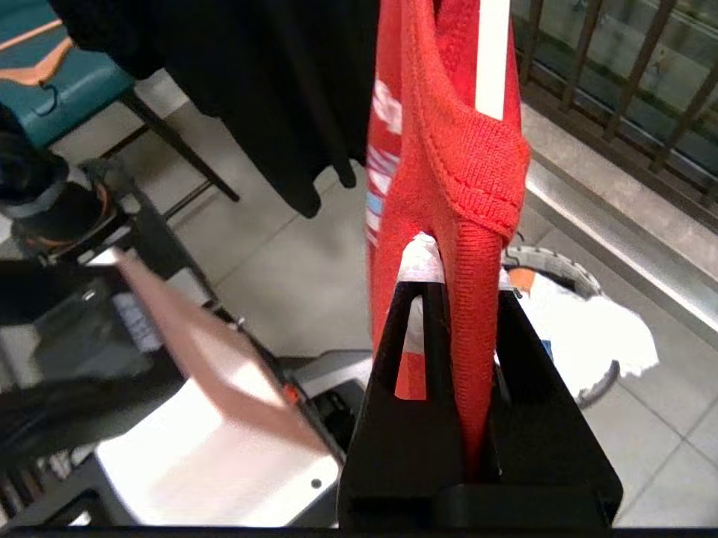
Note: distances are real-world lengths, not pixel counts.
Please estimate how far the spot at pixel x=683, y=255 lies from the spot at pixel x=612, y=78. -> 399 millimetres.
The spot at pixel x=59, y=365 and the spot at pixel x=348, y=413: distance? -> 850 millimetres.
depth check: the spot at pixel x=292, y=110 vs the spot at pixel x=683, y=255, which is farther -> The spot at pixel x=683, y=255.
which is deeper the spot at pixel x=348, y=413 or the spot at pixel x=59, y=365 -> The spot at pixel x=348, y=413.
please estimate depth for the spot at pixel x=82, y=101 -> 1130 millimetres.
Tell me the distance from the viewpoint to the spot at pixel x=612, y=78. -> 969 millimetres.
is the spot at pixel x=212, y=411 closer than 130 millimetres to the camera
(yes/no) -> No.
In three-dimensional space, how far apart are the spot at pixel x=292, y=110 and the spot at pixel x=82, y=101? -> 654 millimetres.
